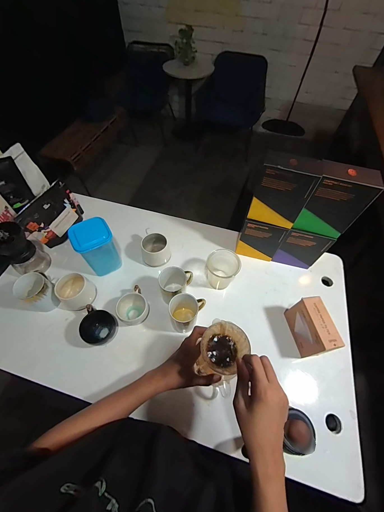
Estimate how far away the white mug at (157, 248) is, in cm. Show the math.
Edge pixels: (155, 232), (155, 267)
Real size: about 10.9 cm
Size in pixels = 267 - 232 = 35 px
Focal length: about 220 px
Depth = focal length * real size / size in pixels = 220 * 10.9 / 35 = 68.5 cm
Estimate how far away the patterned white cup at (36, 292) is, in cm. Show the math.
Edge pixels: (12, 292), (54, 292)
Real size: about 11.0 cm
Size in pixels = 54 - 12 = 42 px
Depth = focal length * real size / size in pixels = 220 * 11.0 / 42 = 57.6 cm
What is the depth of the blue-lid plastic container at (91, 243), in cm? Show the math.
Edge pixels: (83, 220), (108, 274)
Real size: about 17.1 cm
Size in pixels = sqrt((108 - 83)^2 + (274 - 220)^2) = 60 px
Depth = focal length * real size / size in pixels = 220 * 17.1 / 60 = 62.7 cm
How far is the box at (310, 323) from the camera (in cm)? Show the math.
Edge pixels: (301, 298), (323, 352)
Real size: about 14.4 cm
Size in pixels = sqrt((323 - 301)^2 + (352 - 298)^2) = 58 px
Depth = focal length * real size / size in pixels = 220 * 14.4 / 58 = 54.6 cm
